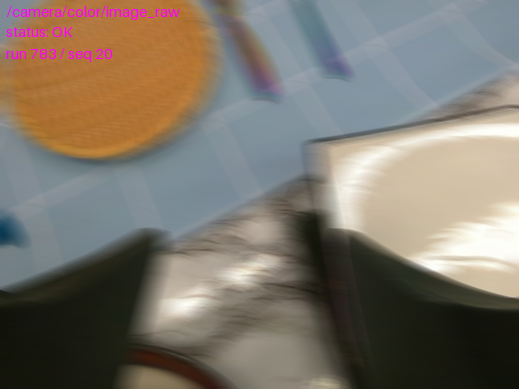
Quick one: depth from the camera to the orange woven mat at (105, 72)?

27.7 centimetres

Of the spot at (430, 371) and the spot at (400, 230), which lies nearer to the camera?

The spot at (430, 371)

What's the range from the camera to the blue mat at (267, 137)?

26.7 centimetres

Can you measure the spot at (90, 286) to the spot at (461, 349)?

9.2 centimetres

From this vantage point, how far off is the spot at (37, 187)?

26.1 centimetres

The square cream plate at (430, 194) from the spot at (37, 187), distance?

29.9 centimetres

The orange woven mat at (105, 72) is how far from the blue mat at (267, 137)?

15.6 centimetres

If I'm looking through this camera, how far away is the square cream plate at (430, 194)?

20.0 centimetres

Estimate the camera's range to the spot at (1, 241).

25.0 centimetres

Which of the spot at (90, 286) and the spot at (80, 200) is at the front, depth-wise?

The spot at (90, 286)

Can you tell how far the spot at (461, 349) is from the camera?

5.8 centimetres

